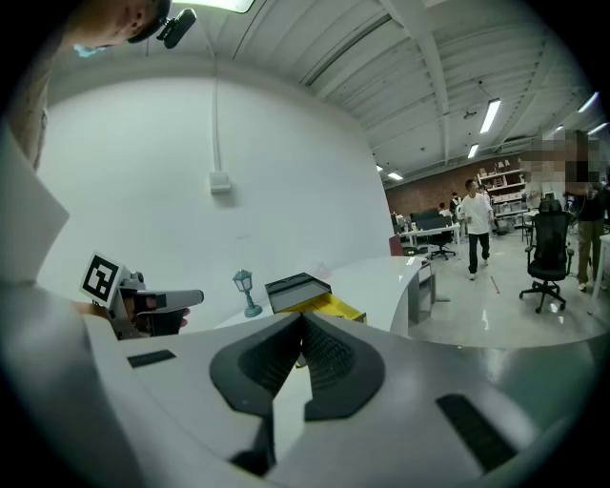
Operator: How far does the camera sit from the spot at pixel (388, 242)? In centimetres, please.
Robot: 164.9
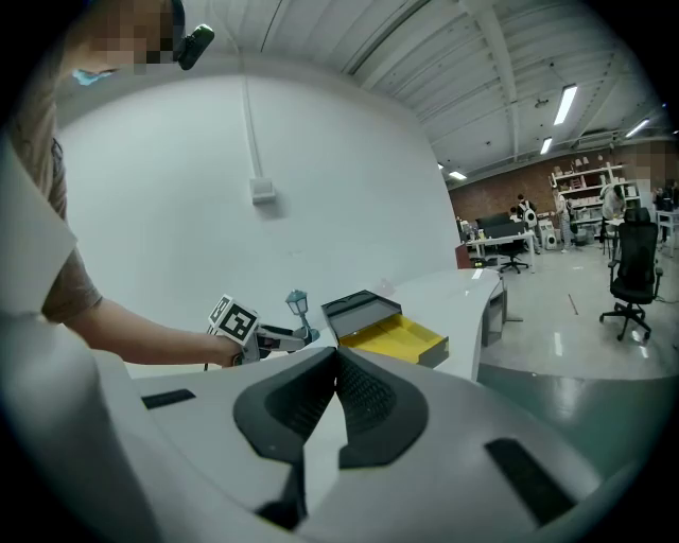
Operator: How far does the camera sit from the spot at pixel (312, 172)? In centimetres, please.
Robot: 69.3
